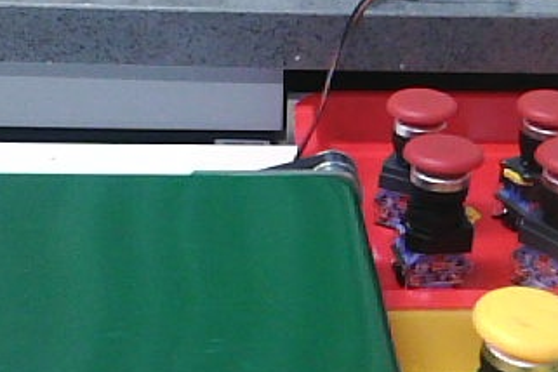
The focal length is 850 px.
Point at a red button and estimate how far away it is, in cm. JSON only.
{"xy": [440, 155], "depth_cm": 40.4}
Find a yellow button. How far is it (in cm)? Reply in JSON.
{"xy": [529, 324], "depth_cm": 29.2}
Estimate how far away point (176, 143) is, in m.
0.601
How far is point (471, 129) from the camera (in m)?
0.591
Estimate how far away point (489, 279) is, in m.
0.451
